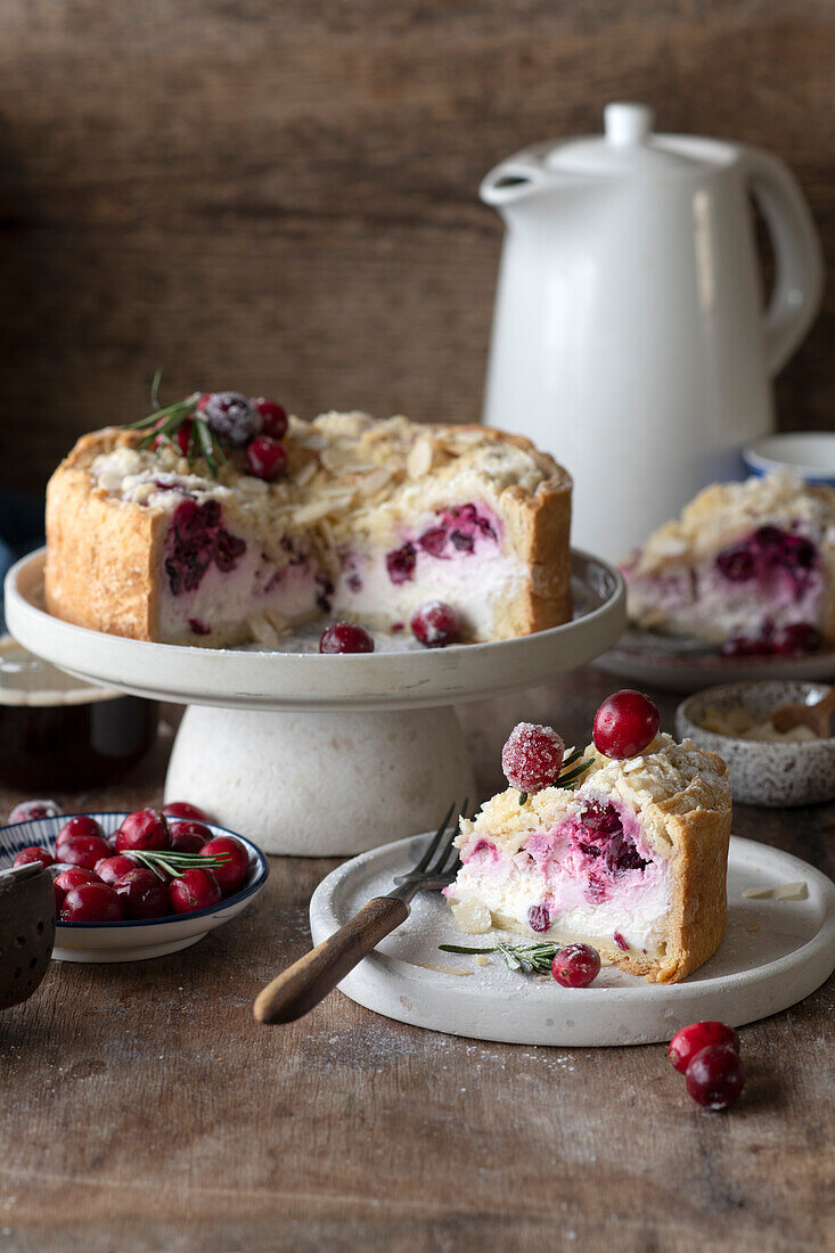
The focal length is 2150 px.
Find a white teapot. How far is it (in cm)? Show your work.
Pixel: (644, 314)
Opposite edges: (613, 559), (651, 112)
Span in pixels = sqrt((651 - 613)^2 + (559 - 112)^2) = 449 px
Real span: about 20.0 cm
Distance from the camera = focal length * real span / span in pixels = 2150 * 20.0 / 449 = 95.8 cm
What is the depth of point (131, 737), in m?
0.81
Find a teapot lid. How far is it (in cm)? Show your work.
Pixel: (633, 147)
Opposite edges: (550, 149), (728, 149)
Span in pixels = 728 - 550 = 178 px
Real span: about 7.9 cm
Distance from the camera = focal length * real span / span in pixels = 2150 * 7.9 / 178 = 95.4 cm
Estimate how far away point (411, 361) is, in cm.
108.8
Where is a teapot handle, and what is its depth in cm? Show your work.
Pixel: (787, 255)
Opposite edges: (775, 158), (787, 359)
Span in pixels = sqrt((787 - 775)^2 + (359 - 158)^2) = 201 px
Real span: about 9.3 cm
Distance from the camera = focal length * real span / span in pixels = 2150 * 9.3 / 201 = 99.5 cm
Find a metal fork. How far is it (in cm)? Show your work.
Pixel: (358, 934)
Opposite edges: (260, 1022), (468, 805)
Span in pixels = sqrt((468 - 260)^2 + (1022 - 805)^2) = 301 px
Real span: about 8.9 cm
Distance from the camera = focal length * real span / span in pixels = 2150 * 8.9 / 301 = 63.6 cm
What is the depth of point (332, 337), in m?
1.08
